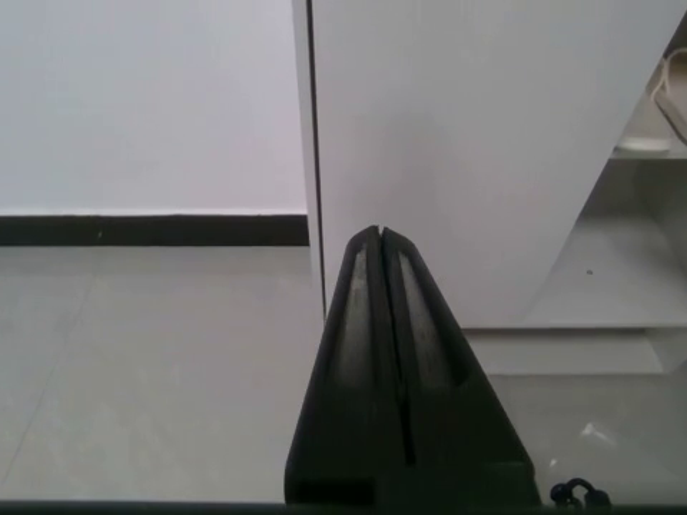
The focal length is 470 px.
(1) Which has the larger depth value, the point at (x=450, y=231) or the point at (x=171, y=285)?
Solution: point at (x=171, y=285)
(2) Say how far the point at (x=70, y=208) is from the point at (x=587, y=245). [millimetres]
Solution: 683
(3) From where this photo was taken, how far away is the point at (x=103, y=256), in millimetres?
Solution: 693
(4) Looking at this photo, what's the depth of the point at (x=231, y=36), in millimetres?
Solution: 495
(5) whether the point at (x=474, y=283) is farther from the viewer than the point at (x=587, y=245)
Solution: no
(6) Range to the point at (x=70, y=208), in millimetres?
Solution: 653
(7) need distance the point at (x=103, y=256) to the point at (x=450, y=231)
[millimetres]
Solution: 539
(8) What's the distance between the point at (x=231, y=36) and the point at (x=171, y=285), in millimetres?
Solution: 345
